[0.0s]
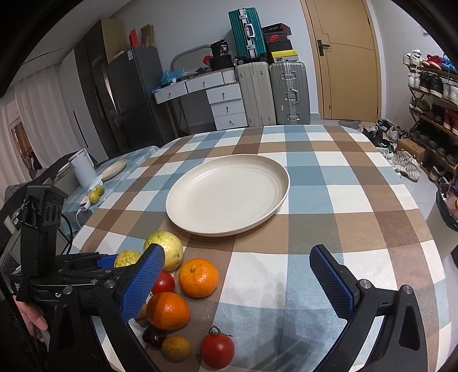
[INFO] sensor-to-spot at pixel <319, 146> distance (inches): 14.8
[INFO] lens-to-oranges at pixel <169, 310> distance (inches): 4.9
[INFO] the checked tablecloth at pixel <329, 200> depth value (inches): 9.4
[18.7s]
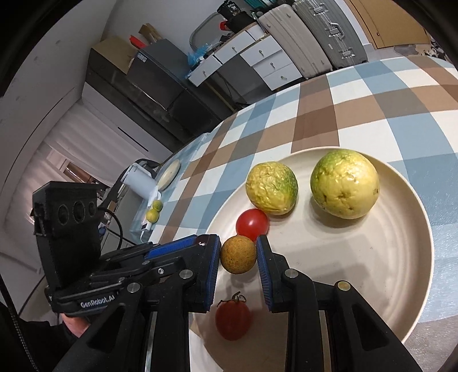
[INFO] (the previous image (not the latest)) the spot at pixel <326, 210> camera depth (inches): 8.9
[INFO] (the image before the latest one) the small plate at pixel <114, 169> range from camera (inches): 31.1
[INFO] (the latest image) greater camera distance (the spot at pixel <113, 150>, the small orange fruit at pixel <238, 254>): spot at pixel <113, 150>
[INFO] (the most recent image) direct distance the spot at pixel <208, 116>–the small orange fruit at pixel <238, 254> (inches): 82.5
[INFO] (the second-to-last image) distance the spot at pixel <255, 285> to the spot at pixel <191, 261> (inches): 2.8
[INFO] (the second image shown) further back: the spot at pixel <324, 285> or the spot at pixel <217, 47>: spot at pixel <217, 47>
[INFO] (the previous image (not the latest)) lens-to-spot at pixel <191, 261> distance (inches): 6.7
